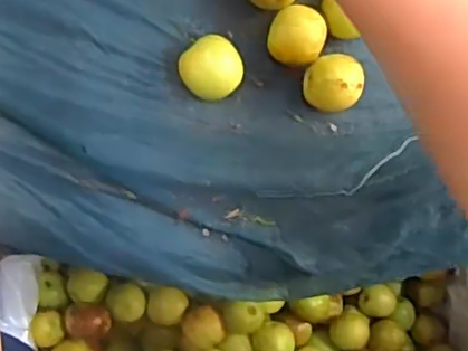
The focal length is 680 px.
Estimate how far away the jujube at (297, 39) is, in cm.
38.2
